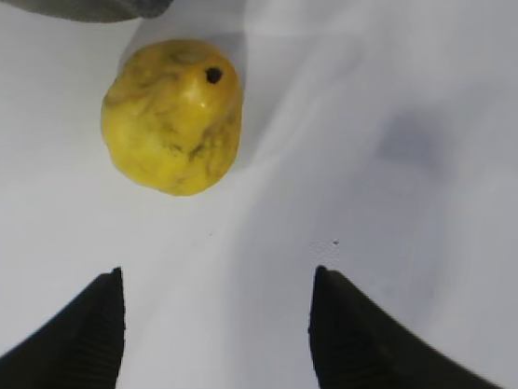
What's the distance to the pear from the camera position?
Roughly 0.181 meters from the viewpoint.
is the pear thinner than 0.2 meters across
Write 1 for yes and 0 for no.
1
